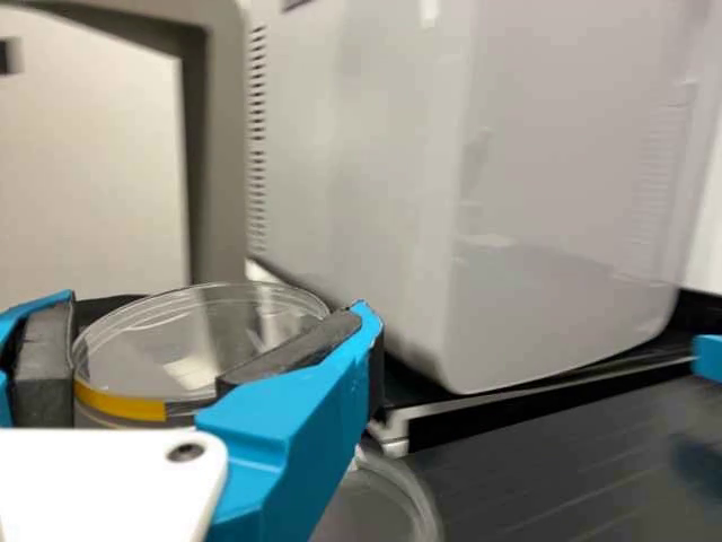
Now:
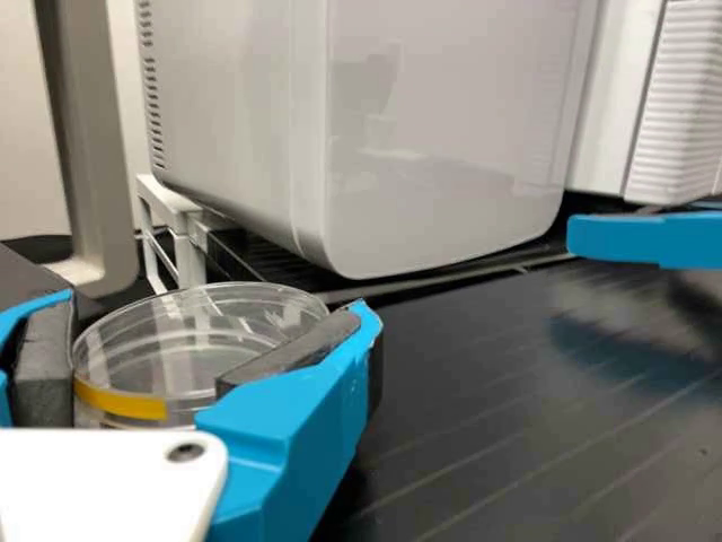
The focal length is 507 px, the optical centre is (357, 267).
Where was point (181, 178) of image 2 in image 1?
[278, 262]
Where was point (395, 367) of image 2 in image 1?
[528, 517]
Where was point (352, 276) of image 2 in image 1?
[464, 391]
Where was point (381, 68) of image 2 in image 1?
[506, 186]
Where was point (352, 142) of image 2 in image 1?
[473, 259]
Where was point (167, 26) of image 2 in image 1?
[280, 125]
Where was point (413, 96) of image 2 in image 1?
[534, 211]
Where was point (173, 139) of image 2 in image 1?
[274, 226]
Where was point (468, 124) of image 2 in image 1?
[586, 233]
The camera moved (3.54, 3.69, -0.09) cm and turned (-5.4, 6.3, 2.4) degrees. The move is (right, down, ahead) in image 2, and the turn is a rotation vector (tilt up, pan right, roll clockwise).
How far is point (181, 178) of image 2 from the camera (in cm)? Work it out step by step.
Same point in image 1: (278, 262)
Lens distortion: small
Without the rotation = (278, 262) rotated by (5.4, -6.3, -2.4) degrees = (218, 218)
Shift in y = 218 - 178 = 40 px
Pixels from centre = 218 - 267 = -49 px
Depth = (focal length * move down - pixels from centre * move ahead) / shift = (507 * 3.69 - (-49) * (-0.09)) / 40 = (1870.83 - 4.41) / 40 = 1866.42 / 40 = 46.7 cm
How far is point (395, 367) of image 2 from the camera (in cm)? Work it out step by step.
Same point in image 1: (528, 517)
Lens distortion: small
Without the rotation = (528, 517) rotated by (5.4, -6.3, -2.4) degrees = (471, 448)
Shift in y = 448 - 367 = 81 px
Pixels from centre = 448 - 267 = 181 px
Depth = (focal length * move down - pixels from centre * move ahead) / shift = (507 * 3.69 - 181 * (-0.09)) / 81 = (1870.83 - (-16.29)) / 81 = 1887.12 / 81 = 23.3 cm
